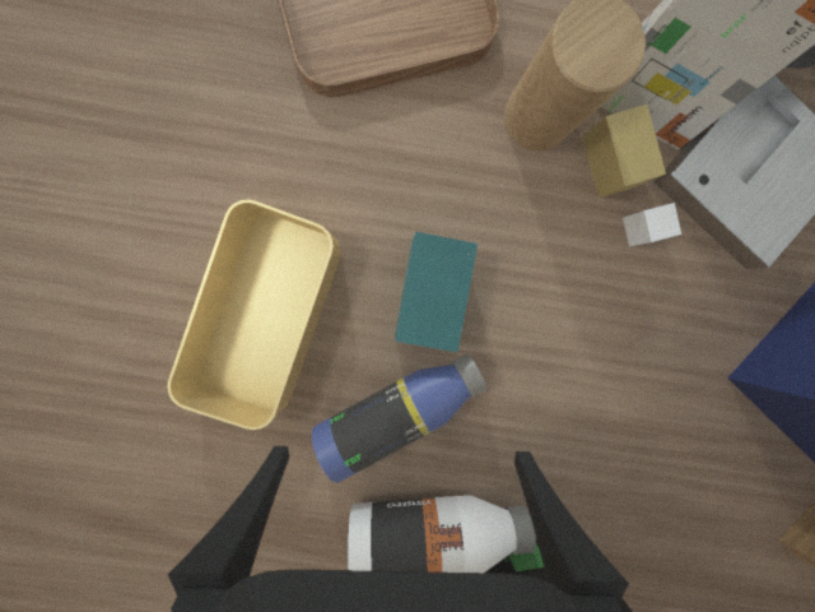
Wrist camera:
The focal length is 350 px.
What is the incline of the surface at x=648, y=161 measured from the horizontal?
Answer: 0 deg
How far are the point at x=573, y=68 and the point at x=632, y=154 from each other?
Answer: 4 inches
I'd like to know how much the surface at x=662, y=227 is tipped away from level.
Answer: 0 deg
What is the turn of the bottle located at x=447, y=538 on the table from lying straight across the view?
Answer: 3 deg
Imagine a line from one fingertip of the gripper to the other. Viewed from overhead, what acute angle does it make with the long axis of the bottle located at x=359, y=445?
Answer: 30 deg
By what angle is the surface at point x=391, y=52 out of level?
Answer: 0 deg
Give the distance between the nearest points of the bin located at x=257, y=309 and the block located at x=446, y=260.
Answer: 2 inches
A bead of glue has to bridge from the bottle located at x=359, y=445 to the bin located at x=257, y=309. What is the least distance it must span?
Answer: 1 inch
